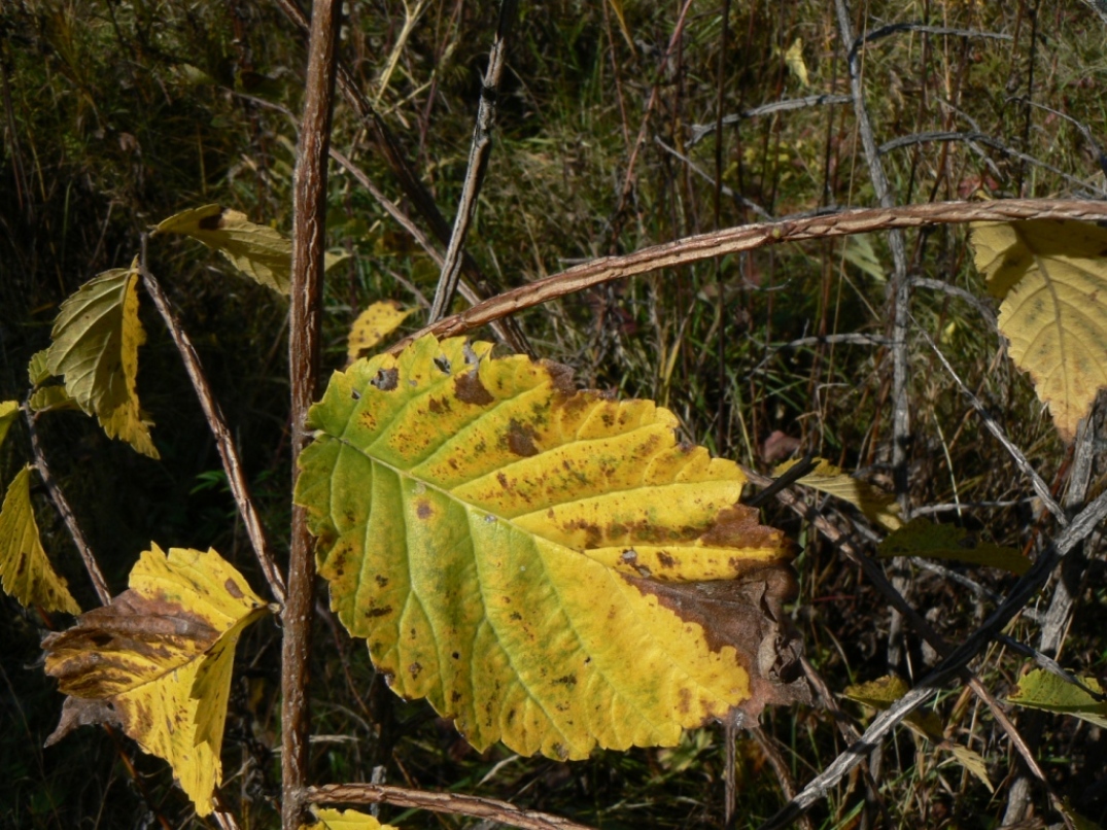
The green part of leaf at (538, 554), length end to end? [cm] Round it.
9 centimetres
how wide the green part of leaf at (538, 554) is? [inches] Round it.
2 inches
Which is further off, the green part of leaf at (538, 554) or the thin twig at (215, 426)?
the thin twig
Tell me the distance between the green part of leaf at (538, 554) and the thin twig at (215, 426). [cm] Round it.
8 centimetres
